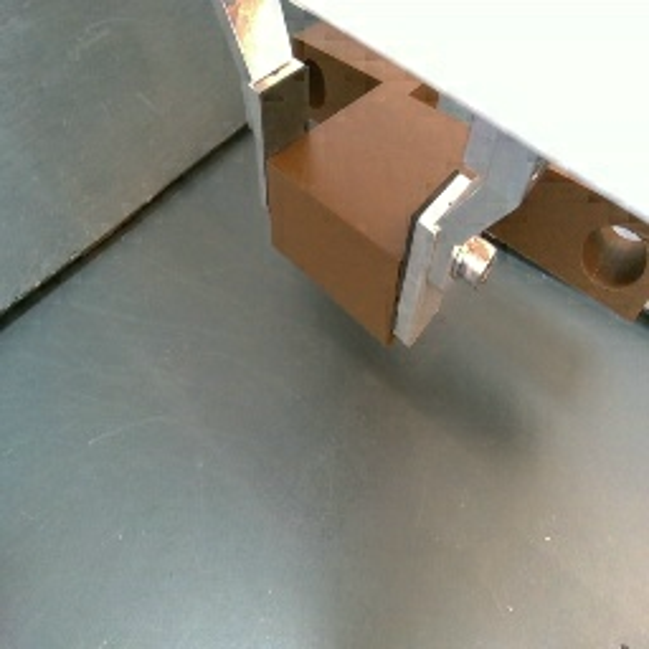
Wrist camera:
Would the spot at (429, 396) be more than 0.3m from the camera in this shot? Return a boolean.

false

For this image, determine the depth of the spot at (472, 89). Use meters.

0.070

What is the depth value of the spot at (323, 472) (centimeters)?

17.1

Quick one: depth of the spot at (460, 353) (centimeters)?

20.2

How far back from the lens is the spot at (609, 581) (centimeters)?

14.8

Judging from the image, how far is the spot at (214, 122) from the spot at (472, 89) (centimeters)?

25.3

